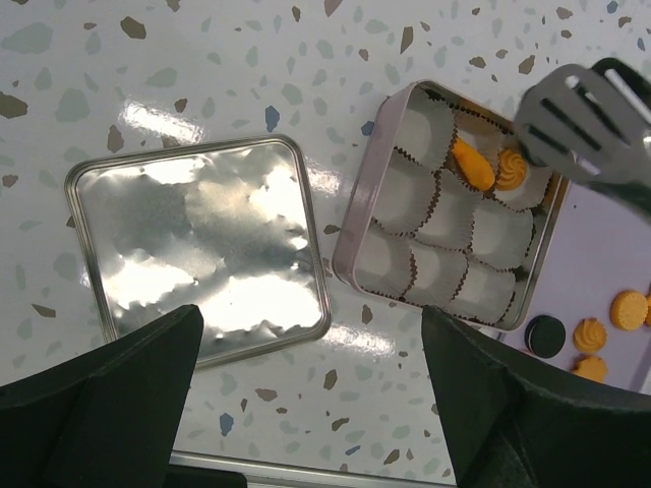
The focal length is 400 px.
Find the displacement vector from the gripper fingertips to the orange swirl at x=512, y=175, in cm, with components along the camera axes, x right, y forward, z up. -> (18.6, 24.1, 9.6)
